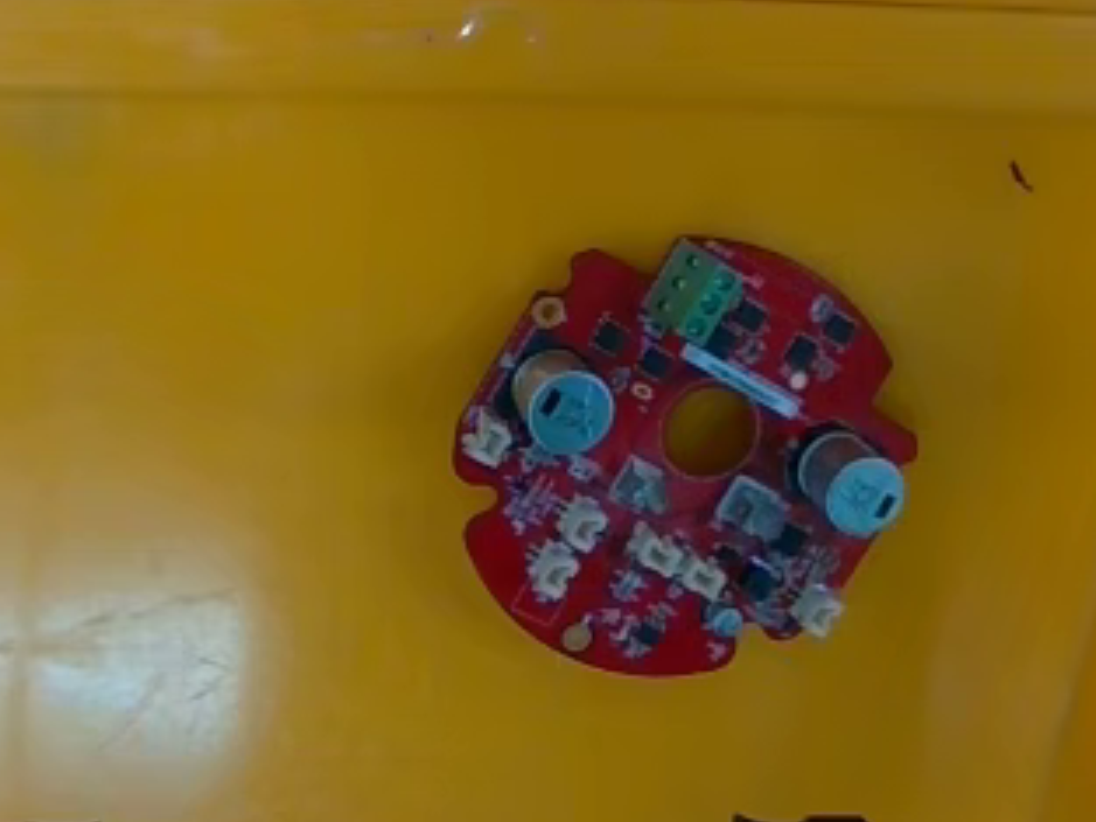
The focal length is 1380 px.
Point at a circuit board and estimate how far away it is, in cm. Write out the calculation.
Pixel: (586, 519)
Opposite edges: (570, 655), (794, 263)
Span in pixels = √((794 - 570)² + (655 - 263)²) = 451 px
Physical span ≈ 9.1 cm
Distance = focal length × physical span / span in pixels = 1380 × 9.1 / 451 = 27.8 cm
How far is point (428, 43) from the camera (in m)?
0.185
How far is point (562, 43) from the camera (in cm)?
18.6
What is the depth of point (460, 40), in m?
0.185
